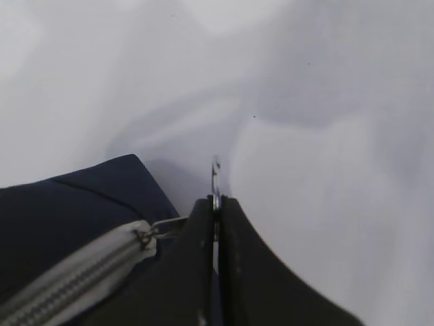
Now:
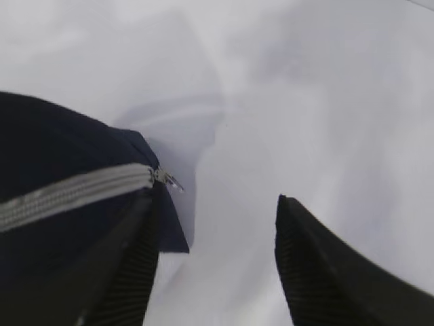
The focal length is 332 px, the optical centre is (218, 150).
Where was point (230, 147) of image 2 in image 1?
[264, 151]
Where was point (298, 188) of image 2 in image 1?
[384, 190]
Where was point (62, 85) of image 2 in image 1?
[36, 121]
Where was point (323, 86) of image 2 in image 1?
[386, 26]
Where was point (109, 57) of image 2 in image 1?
[84, 70]
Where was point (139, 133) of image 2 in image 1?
[137, 159]
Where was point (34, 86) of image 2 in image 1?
[5, 130]
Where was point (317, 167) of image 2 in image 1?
[406, 151]
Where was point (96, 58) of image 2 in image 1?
[69, 75]
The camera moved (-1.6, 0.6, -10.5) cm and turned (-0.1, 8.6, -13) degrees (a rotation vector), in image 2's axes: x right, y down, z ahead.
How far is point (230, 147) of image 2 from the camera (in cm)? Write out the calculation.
Match in image 1: (264, 151)
Lens distortion: small
Corrected for the turn = (264, 151) rotated by (0.1, -8.6, 13) degrees = (213, 155)
Shift in x = 213 - 230 = -17 px
Pixels from centre = 213 - 218 = -5 px
Depth = (focal length * move right - pixels from centre * move ahead) / shift = (332 * (-1.6) - (-5) * (-10.5)) / (-17) = (-531.2 - 52.5) / (-17) = -583.7 / (-17) = 34.3 cm
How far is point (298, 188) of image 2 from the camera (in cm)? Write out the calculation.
Match in image 1: (384, 190)
Lens distortion: small
Corrected for the turn = (384, 190) rotated by (0.1, -8.6, 13) degrees = (314, 216)
Shift in y = 216 - 188 = 28 px
Pixels from centre = 216 - 150 = 66 px
Depth = (focal length * move down - pixels from centre * move ahead) / shift = (332 * 0.6 - 66 * (-10.5)) / 28 = (199.2 - (-693)) / 28 = 892.2 / 28 = 31.9 cm
